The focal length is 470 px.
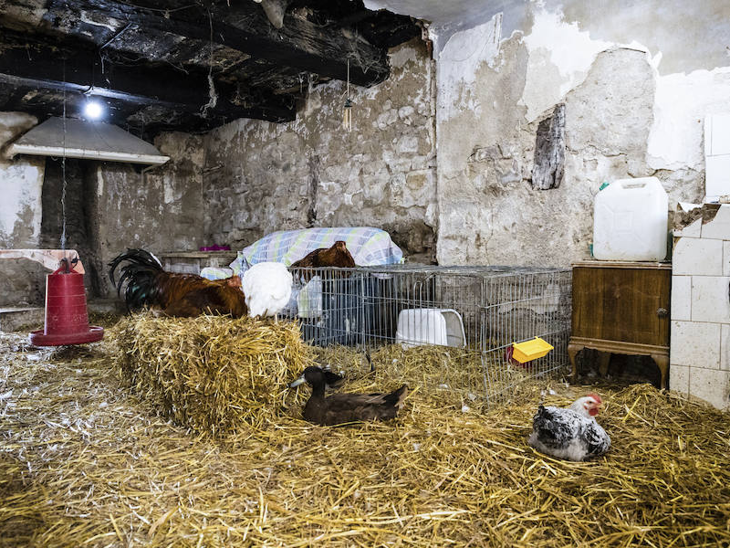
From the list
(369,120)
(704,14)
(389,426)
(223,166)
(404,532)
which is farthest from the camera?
(223,166)

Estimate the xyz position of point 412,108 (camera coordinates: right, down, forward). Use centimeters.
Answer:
(48, -166, 471)

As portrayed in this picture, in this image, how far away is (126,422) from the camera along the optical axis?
8.57 feet

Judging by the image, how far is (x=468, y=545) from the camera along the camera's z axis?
1.50 m

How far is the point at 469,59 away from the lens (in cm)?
417

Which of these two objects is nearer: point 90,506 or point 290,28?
point 90,506

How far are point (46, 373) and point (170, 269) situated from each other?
9.95 feet

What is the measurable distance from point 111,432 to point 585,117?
368 centimetres

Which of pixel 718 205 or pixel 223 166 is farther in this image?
pixel 223 166

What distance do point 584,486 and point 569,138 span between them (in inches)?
104

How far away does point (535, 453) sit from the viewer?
2.10 meters

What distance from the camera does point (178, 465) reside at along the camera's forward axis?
209 centimetres

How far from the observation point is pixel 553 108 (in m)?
3.62

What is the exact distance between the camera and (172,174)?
765 centimetres

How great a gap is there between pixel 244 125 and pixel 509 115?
4.42 m

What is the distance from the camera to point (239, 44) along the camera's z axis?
393 centimetres

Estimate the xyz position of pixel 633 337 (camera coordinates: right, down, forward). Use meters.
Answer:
(1.64, 0.39, 2.83)

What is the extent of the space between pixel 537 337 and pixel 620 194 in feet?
3.41

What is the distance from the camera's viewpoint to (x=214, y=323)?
107 inches

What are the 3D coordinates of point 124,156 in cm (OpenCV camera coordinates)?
(-316, -154, 624)

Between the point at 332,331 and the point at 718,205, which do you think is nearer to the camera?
the point at 718,205

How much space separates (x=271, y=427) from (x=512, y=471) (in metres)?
1.22

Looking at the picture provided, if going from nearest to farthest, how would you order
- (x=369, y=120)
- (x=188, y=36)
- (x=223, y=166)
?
(x=188, y=36), (x=369, y=120), (x=223, y=166)
